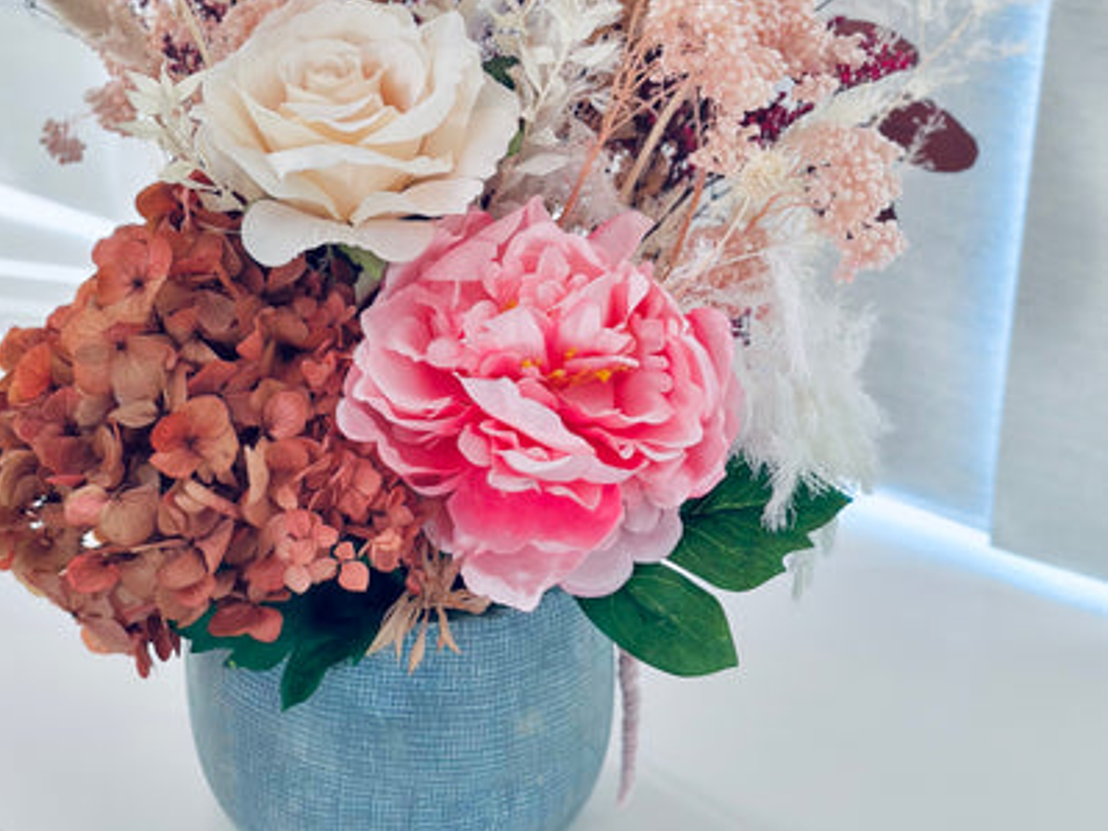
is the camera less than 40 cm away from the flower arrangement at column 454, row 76 No
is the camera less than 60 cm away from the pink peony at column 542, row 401 No
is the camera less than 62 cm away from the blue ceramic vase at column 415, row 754 No
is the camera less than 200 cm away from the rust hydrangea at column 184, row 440 Yes
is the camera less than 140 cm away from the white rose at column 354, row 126 Yes
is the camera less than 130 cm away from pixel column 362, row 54 Yes
